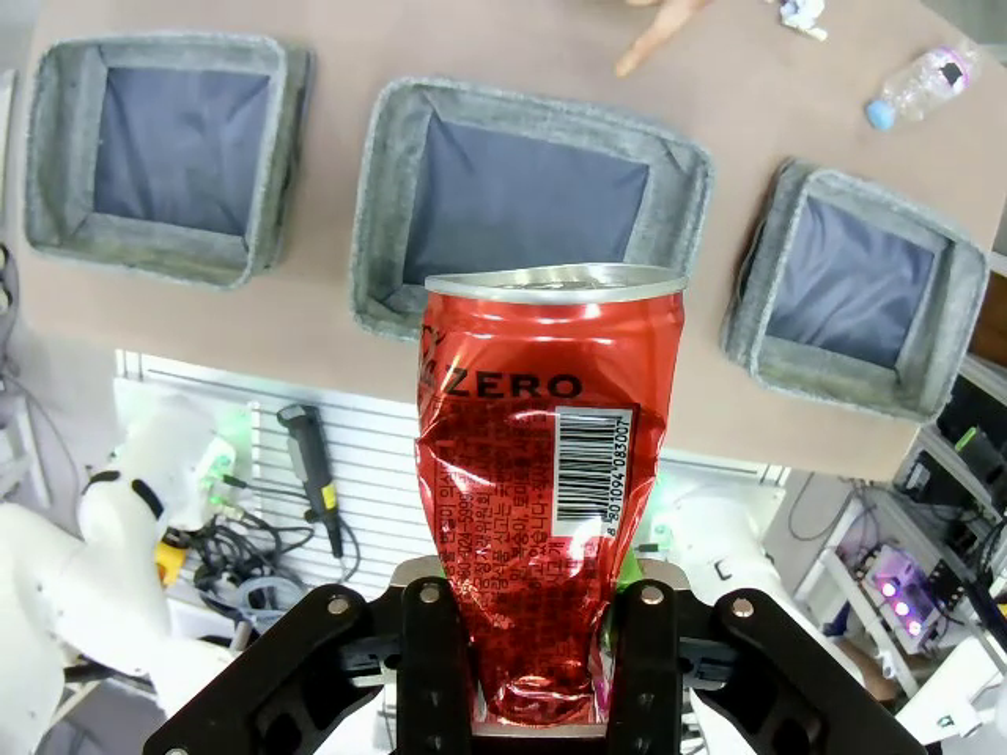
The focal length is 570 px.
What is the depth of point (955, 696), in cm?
119.9
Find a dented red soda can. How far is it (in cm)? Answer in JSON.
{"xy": [546, 362], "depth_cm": 9.1}
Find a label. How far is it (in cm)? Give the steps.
Position in the image: (592, 436)
Edge pixels: (554, 470), (628, 474)
Span in pixels = sqrt((628 - 554)**2 + (474 - 470)**2) = 74 px
Physical span ~ 1.3 cm
Distance from the camera = focal length * physical span / span in pixels = 570 * 1.3 / 74 = 10.0 cm
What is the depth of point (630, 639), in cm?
9.4
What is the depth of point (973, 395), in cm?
140.4
